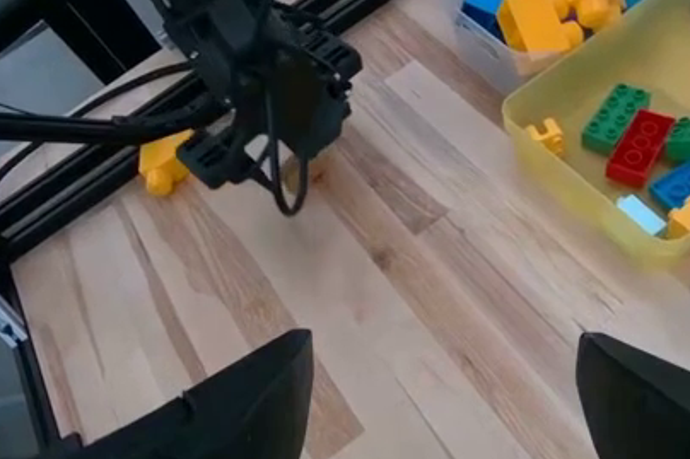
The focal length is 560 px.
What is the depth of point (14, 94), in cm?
206.0
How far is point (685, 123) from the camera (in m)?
0.466
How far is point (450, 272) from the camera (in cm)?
47.9
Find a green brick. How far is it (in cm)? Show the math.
Pixel: (627, 99)
Edges: (590, 149), (637, 88)
Size in the image = √((637 - 590)² + (149 - 88)²) = 77 px
Real size ≈ 7.0 cm
Depth = focal length × real size / size in the image = 560 × 7.0 / 77 = 50.9 cm
